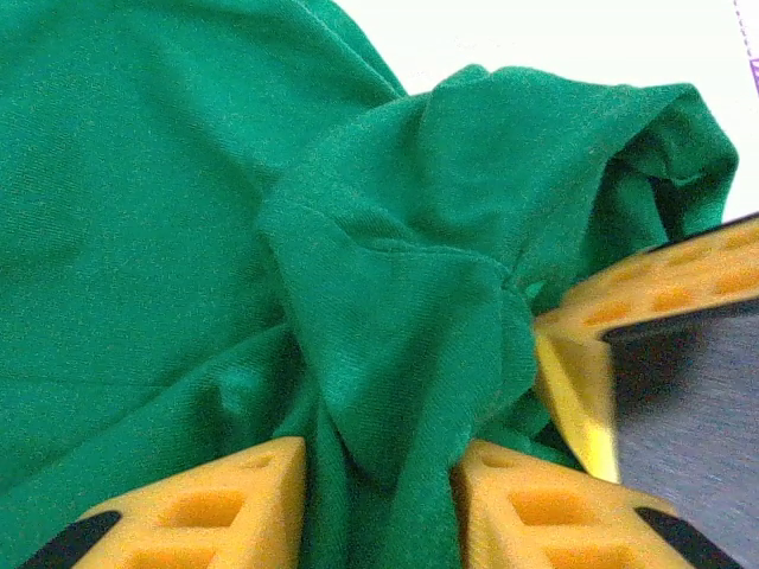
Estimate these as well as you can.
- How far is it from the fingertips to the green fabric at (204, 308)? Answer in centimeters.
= 5.9
